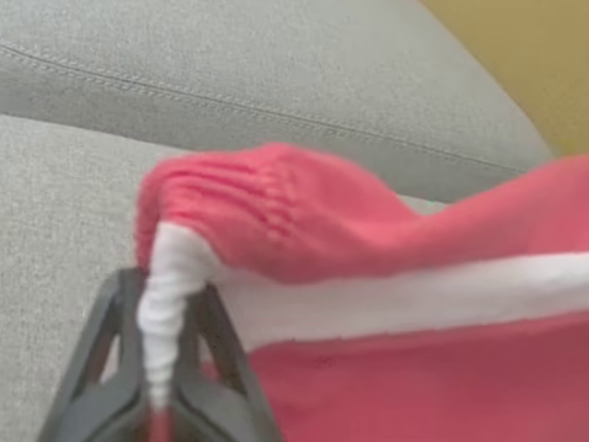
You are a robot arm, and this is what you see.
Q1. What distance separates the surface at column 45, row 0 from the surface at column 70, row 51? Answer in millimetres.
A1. Approx. 56 millimetres

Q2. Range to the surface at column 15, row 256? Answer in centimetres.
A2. Approx. 23.5 centimetres

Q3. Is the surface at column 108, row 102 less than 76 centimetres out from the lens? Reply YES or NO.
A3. YES

